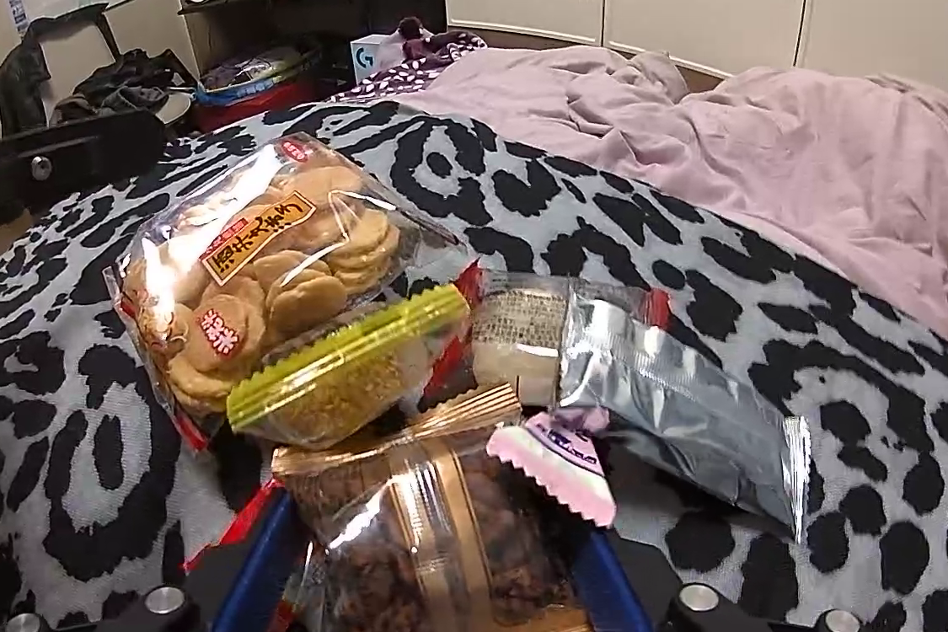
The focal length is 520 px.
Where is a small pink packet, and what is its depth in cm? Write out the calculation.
Position in the image: (561, 459)
Edges: (508, 425), (613, 497)
Size in pixels = √((613 − 508)² + (497 − 425)²) = 127 px
Real size ≈ 2.7 cm
Distance from the camera = focal length × real size ÷ size in pixels = 520 × 2.7 ÷ 127 = 11.1 cm
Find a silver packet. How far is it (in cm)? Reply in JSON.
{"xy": [632, 387], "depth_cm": 11.9}
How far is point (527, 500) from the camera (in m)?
0.103
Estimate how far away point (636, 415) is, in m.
0.116
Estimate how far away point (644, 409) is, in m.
0.117
